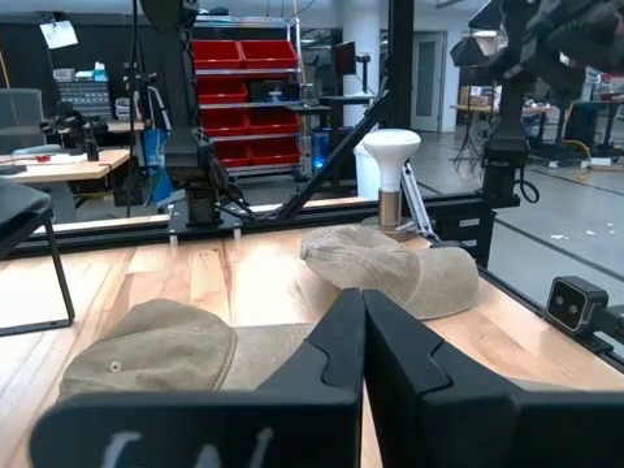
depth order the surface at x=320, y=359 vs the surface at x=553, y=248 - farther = surface at x=553, y=248
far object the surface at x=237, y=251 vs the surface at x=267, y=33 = surface at x=267, y=33
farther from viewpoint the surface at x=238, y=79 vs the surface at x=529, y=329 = surface at x=238, y=79
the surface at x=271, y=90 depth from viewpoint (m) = 4.21
